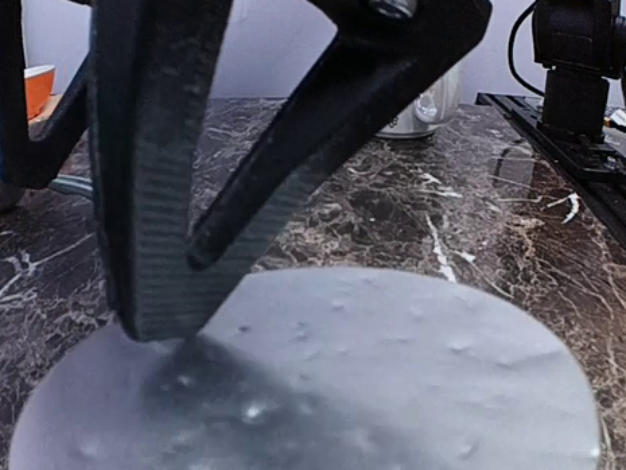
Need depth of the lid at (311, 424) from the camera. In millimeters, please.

I'd estimate 59 millimeters.

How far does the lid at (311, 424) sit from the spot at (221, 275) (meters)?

It comes to 0.027 meters.

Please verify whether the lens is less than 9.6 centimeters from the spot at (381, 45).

yes

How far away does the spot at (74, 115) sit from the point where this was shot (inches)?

About 4.8 inches.

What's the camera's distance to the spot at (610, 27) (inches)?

Close to 11.5 inches.

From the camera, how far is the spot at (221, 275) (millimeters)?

That's 71 millimeters.

